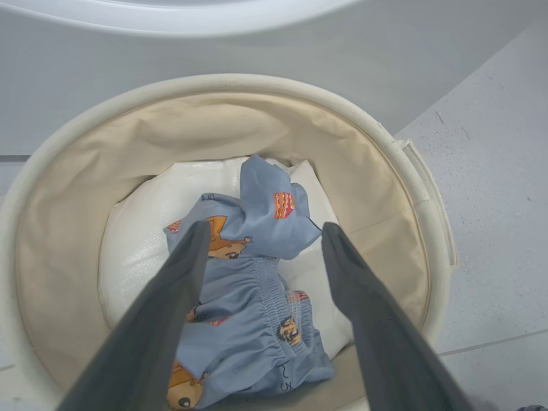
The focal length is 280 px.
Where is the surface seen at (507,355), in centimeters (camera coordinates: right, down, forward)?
(39.8, 25.7, 46.2)

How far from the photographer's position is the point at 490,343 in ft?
1.521

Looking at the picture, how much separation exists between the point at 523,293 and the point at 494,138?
0.339 m

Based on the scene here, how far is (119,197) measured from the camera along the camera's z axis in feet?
0.969

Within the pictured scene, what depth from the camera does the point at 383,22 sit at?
0.188m

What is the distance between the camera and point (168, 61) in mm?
210

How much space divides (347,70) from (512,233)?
0.555 meters

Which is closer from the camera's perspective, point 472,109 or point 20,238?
point 20,238

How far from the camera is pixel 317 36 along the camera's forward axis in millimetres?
198

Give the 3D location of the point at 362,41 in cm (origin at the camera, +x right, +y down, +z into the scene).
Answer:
(6.6, -12.2, 20.4)

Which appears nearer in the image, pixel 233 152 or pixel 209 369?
pixel 209 369

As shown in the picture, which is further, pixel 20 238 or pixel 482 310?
pixel 482 310

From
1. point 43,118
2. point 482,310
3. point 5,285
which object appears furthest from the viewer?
point 482,310

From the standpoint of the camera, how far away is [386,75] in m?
0.242

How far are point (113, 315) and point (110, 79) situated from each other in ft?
0.712

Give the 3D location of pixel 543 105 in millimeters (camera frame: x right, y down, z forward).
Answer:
(709, -263, 695)

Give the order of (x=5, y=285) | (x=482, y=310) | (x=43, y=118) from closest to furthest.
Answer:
(x=5, y=285) → (x=43, y=118) → (x=482, y=310)

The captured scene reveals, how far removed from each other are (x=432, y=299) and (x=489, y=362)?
38.7 cm

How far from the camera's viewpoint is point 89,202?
261 mm

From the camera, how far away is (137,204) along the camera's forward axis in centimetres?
29.5

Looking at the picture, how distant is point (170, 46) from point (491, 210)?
2.107ft

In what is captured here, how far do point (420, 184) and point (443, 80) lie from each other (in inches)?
4.63

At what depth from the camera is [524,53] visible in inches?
29.26
